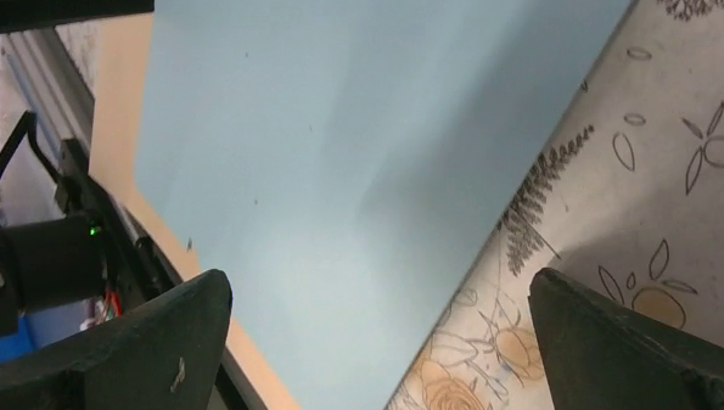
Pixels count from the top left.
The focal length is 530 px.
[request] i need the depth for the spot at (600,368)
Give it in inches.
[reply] Maybe 3.9 in.
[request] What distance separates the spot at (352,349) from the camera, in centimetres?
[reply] Maybe 21.6 cm.
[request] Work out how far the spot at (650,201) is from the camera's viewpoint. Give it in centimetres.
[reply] Roughly 12.7 cm from the viewpoint.
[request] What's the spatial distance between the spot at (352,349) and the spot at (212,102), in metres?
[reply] About 0.132 m.
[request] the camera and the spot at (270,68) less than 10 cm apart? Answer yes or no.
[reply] no
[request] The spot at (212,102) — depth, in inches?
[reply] 9.9 in or so.
